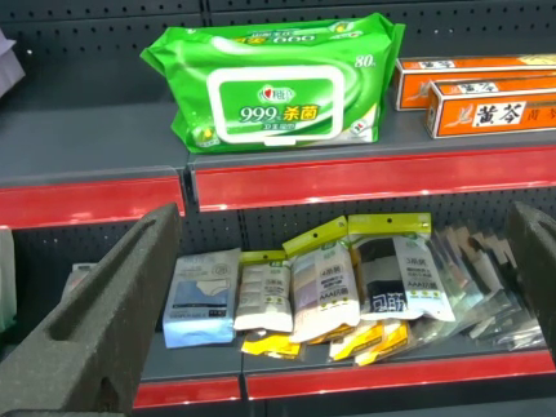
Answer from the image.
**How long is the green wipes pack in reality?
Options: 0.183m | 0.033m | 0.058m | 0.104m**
0.183m

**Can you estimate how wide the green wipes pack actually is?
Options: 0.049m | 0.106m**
0.106m

